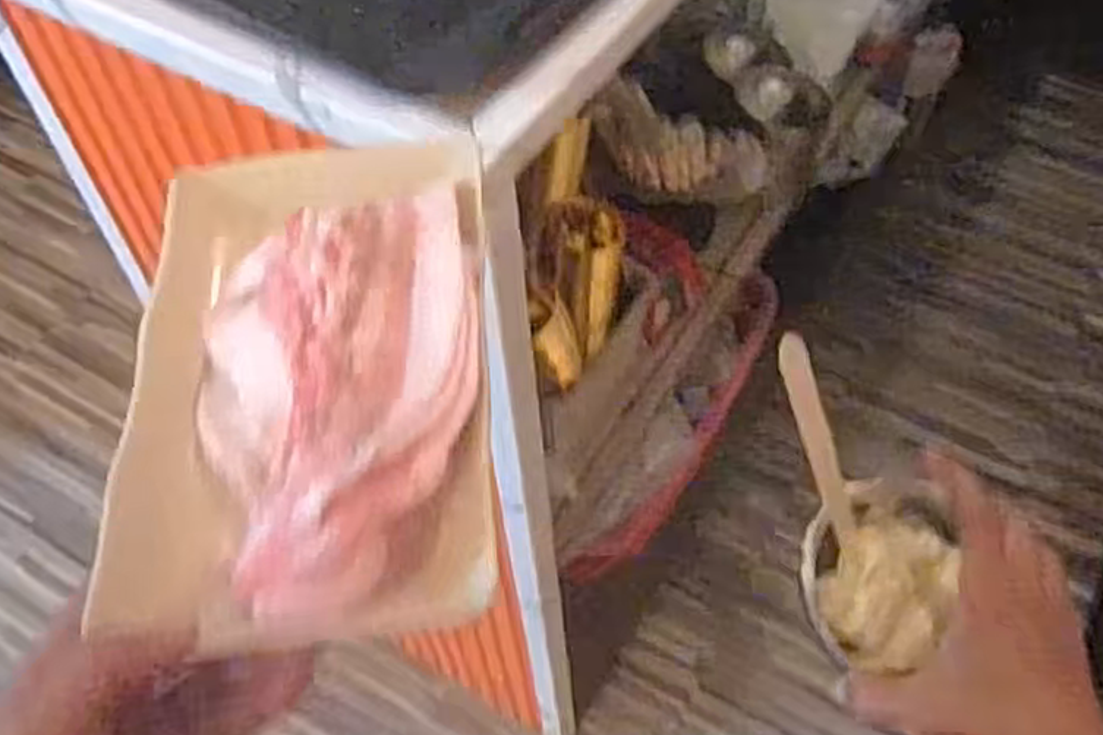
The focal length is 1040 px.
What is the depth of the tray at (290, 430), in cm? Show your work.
Endpoints: (290, 154), (287, 649)
Actual size ≈ 17.6 cm
Size in pixels = √((290 − 287)² + (649 − 154)²) = 495 px
Depth = focal length × actual size ÷ size in pixels = 1040 × 17.6 ÷ 495 = 37.0 cm
